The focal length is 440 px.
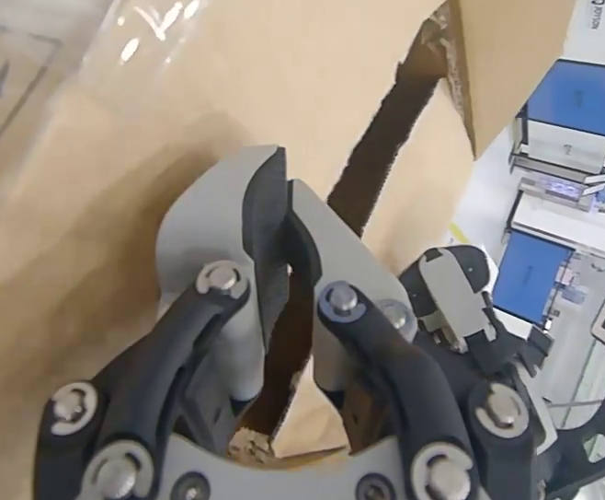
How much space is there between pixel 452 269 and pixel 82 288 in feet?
0.73

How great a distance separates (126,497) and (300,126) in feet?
0.35

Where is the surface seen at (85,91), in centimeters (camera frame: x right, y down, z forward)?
(-3.9, -2.8, 7.4)

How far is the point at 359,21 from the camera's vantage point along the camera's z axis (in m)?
0.14

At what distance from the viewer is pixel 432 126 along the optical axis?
0.26 meters

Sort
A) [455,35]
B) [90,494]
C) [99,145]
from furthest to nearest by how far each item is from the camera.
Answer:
[455,35] > [99,145] > [90,494]

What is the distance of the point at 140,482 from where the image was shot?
62 millimetres

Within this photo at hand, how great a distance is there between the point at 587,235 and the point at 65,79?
638.6 cm

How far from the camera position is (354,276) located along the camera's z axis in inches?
3.85

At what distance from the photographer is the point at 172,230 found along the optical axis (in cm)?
9.7

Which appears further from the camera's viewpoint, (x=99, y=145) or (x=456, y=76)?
(x=456, y=76)

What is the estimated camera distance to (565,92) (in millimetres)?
3727

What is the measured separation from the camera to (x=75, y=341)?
94mm

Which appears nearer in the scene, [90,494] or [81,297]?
[90,494]

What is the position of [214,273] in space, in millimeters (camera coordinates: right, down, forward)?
(-18, 5, 89)

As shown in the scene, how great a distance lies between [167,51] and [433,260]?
217mm

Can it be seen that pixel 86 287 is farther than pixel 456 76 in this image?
No

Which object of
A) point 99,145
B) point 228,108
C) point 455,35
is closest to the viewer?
point 99,145

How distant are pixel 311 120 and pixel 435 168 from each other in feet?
0.53

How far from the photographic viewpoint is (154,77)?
85mm

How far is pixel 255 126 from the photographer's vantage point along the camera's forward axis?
11.9 centimetres

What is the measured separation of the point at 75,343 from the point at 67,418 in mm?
26

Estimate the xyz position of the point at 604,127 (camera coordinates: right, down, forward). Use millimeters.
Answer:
(2742, -1097, 3915)
